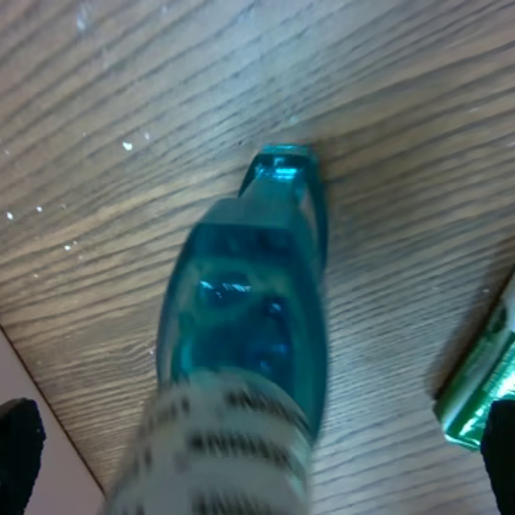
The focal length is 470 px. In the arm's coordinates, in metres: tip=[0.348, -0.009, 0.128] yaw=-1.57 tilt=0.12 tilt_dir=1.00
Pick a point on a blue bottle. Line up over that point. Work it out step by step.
Blue bottle: at (242, 326)
Going straight down, the gripper lands at: (286, 228)
Offset right in the picture: about -0.002 m
Offset up in the picture: about 0.023 m (as if seen from straight overhead; perspective puts the point's pixel below the landing spot)
Picture right, in the arm's axes = (cos(yaw), sin(yaw)) = (cos(-1.57), sin(-1.57)) = (0.001, -1.000)
Picture up, in the arm's axes = (-sin(yaw), cos(yaw)) = (1.000, 0.001)
Move = offset right * picture right + offset up * picture up = -0.002 * (0.001, -1.000) + 0.023 * (1.000, 0.001) = (0.023, 0.002) m
Goal = tip + move = (0.348, -0.009) + (0.023, 0.002) = (0.371, -0.007) m
Distance to move = sqrt(0.023^2 + 0.002^2) = 0.023 m
Lined up before moving (within 0.02 m)? 0.023 >= 0.02, so no
